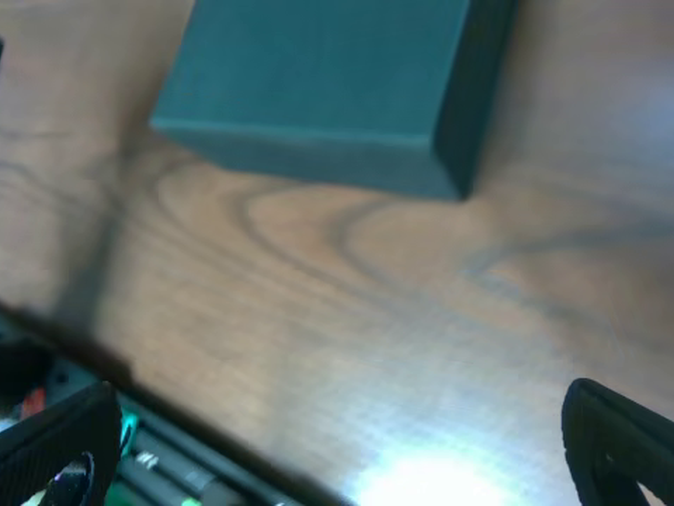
Say the depth of pixel x=169, y=456. In centimeters, please. -> 31.3
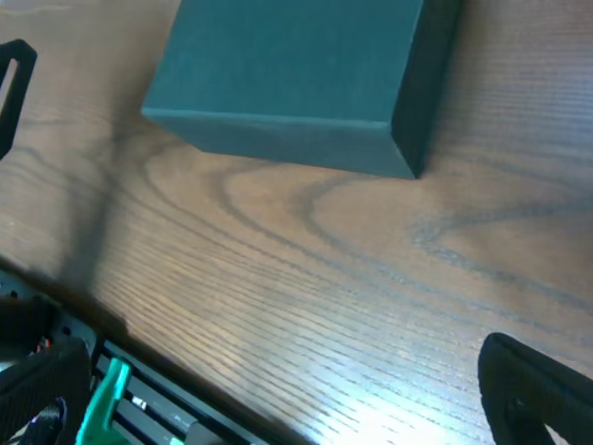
Say the depth of pixel x=279, y=257. In centimeters, please. -> 31.7
